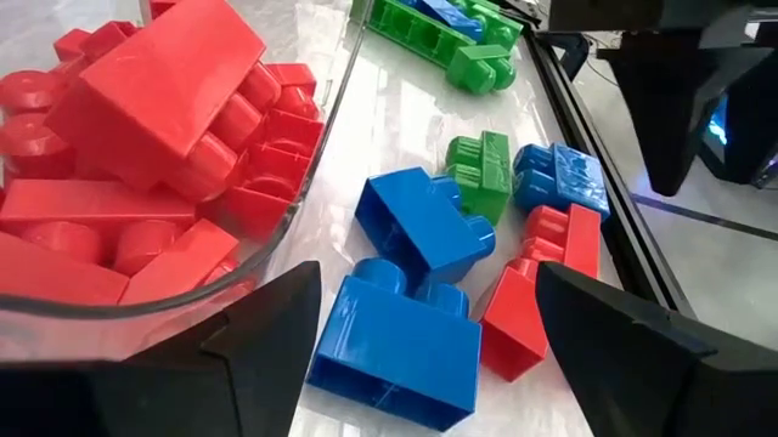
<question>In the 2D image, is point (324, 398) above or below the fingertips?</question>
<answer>Point (324, 398) appears below the fingertips in the 2D image.</answer>
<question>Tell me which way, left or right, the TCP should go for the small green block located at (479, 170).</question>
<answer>Right, that's it.</answer>
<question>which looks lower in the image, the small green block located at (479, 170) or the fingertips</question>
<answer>The fingertips are lower in the image.</answer>
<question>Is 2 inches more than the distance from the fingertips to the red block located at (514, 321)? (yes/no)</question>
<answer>no</answer>
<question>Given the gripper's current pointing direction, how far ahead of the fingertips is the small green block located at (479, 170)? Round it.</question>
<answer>About 16 centimetres, forward only.</answer>
